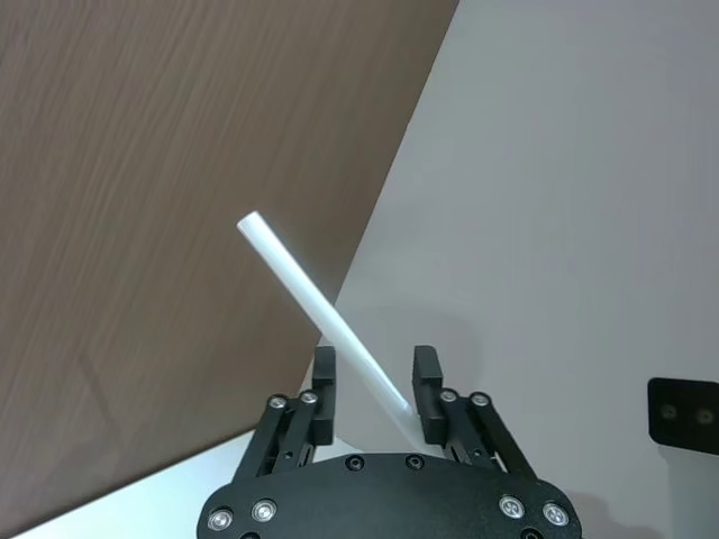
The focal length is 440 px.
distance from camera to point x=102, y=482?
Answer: ~416 millimetres.
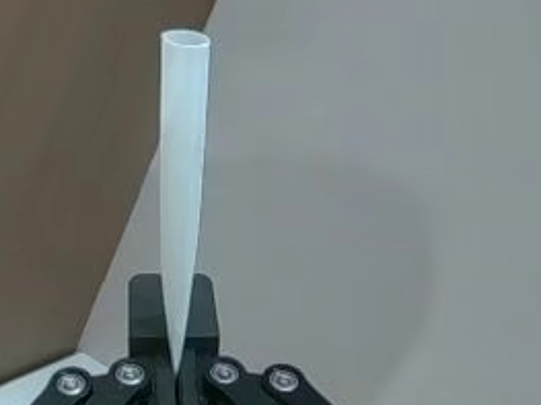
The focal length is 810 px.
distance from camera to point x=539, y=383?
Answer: ~578 millimetres.
